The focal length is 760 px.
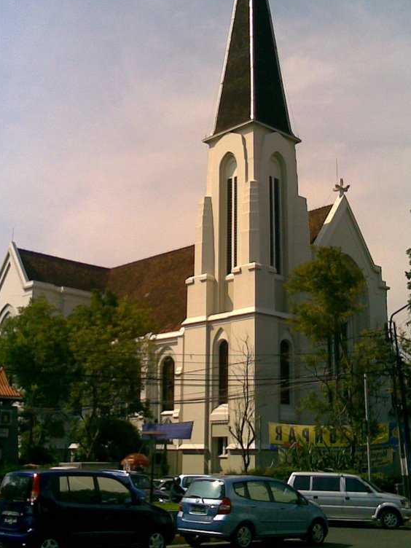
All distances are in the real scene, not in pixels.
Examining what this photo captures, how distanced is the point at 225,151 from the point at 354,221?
34.5 ft

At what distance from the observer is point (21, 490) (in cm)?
1396

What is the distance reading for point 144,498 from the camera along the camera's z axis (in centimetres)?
1541

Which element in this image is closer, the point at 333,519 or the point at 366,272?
the point at 333,519

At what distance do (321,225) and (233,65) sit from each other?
1272 centimetres

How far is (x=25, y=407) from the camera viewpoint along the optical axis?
44529mm

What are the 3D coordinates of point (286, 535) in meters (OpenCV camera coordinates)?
(1.76, 5.73, 16.95)

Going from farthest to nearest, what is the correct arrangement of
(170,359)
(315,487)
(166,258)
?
(166,258) > (170,359) > (315,487)

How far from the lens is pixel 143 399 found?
47.7m

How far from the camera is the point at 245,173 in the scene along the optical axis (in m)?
48.3

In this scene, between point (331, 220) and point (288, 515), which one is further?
point (331, 220)

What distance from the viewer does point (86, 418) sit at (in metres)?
43.1

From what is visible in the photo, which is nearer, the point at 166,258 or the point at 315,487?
the point at 315,487

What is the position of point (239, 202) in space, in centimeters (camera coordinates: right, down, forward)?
(214, -450, 4809)

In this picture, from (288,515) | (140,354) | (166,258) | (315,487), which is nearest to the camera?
(288,515)

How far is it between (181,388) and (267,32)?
2552cm

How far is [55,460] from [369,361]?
62.6 feet

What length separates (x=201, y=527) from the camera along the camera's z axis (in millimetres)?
16337

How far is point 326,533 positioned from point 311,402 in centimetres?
2002

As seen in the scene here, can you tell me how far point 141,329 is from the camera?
42.9 meters

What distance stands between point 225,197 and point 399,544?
1315 inches

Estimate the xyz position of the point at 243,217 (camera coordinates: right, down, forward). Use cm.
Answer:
(236, -348, 4688)

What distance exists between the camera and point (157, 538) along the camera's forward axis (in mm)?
15051
